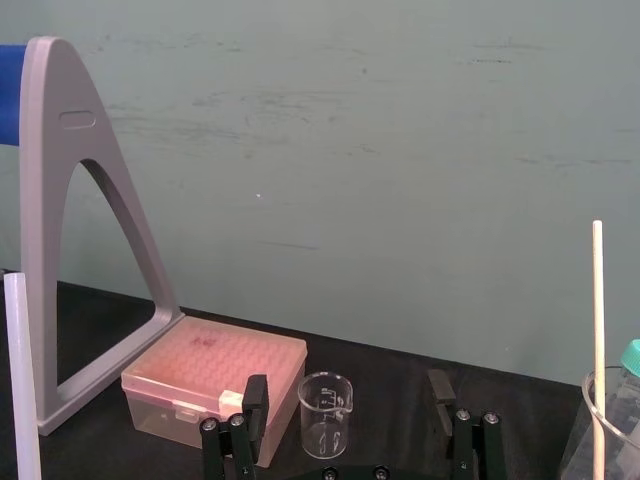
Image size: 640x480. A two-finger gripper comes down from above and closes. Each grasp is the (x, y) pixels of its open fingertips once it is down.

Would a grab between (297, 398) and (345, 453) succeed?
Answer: No

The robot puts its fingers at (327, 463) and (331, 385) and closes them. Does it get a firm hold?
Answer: Yes

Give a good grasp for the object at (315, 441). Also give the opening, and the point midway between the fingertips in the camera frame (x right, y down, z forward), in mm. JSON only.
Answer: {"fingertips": [[324, 470], [358, 392]], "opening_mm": 75, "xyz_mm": [14, 132, 286]}

